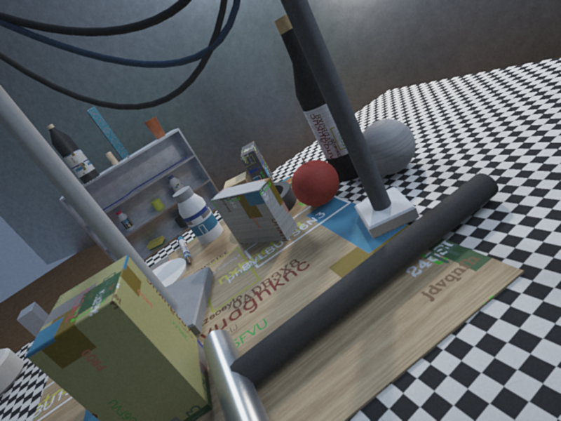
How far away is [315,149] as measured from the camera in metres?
0.709

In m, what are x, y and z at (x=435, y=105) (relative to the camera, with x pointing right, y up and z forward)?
(0.264, 0.178, 0.593)

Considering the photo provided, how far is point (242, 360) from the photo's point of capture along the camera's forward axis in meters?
0.263

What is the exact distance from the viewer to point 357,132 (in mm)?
331

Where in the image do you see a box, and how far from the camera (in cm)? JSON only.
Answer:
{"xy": [255, 212], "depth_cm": 43.8}

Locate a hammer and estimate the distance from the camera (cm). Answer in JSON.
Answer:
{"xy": [331, 304], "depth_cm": 27.3}

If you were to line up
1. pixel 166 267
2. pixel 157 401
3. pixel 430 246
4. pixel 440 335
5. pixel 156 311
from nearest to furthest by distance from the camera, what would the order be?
pixel 440 335, pixel 157 401, pixel 156 311, pixel 430 246, pixel 166 267

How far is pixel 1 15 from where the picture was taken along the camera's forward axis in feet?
0.926

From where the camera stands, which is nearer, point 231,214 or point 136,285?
point 136,285

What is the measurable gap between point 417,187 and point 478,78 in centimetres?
33.6

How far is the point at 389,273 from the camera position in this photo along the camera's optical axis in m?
0.284

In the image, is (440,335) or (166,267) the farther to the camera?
(166,267)

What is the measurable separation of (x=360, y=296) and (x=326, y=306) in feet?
0.094

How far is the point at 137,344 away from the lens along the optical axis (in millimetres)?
238

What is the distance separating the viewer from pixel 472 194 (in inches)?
12.00

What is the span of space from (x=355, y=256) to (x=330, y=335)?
0.094 m

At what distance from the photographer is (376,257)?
11.37 inches

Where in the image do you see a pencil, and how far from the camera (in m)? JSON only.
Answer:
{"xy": [184, 249], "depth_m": 0.558}

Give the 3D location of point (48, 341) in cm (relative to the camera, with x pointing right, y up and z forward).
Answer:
(-14.7, -8.3, 22.1)

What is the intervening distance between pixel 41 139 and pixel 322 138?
1.068ft

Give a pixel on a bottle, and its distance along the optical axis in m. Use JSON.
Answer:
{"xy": [198, 215], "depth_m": 0.541}
